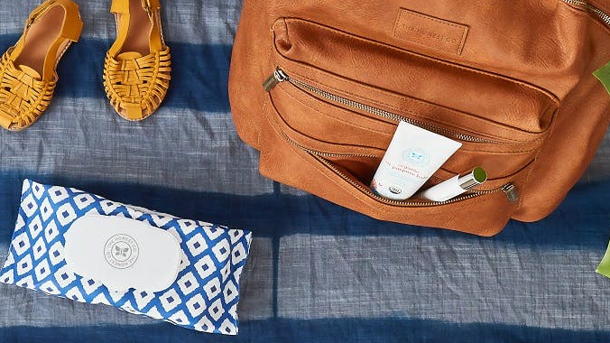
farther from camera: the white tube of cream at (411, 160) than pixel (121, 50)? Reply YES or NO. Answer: NO
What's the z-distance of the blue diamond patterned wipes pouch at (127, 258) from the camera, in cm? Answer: 86.8 centimeters or so.
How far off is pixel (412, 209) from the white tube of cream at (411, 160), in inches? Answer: Best guess: 2.8 inches.
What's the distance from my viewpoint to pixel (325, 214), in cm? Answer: The depth is 92.7 centimeters.
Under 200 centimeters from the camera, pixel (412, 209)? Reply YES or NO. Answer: YES
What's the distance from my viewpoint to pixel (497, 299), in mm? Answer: The camera is 922 millimeters from pixel (497, 299).
